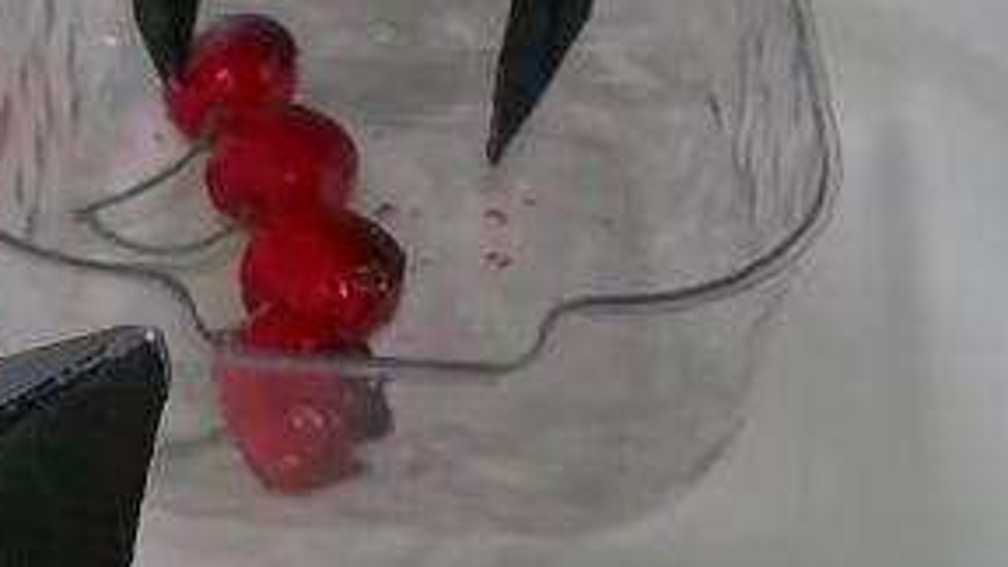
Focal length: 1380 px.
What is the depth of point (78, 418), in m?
0.084
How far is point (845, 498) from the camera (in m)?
0.266
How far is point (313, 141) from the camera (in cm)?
29.5
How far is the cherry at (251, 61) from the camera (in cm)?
31.5
